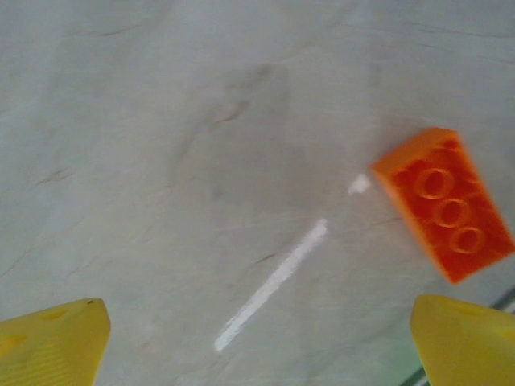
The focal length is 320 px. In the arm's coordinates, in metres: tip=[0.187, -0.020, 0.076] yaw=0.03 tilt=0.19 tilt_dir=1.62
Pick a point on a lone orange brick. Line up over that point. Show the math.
Lone orange brick: at (447, 202)
Where the gripper would land: (258, 228)
Offset right in the picture ≈ 0.081 m
Offset up in the picture ≈ 0.019 m
Picture right, in the arm's axes = (cos(yaw), sin(yaw)) = (cos(0.03), sin(0.03)) = (1.000, 0.030)
Picture up, in the arm's axes = (-sin(yaw), cos(yaw)) = (-0.030, 1.000)
Move = offset right × picture right + offset up × picture up = 0.081 × (1.000, 0.030) + 0.019 × (-0.030, 1.000) = (0.080, 0.021) m
New position = tip + move = (0.187, -0.020) + (0.080, 0.021) = (0.267, 0.001) m
Distance to move = √(0.080² + 0.021²) = 0.083 m
Lined up before the move (within 0.02 m)? 0.083 ≥ 0.02, so no
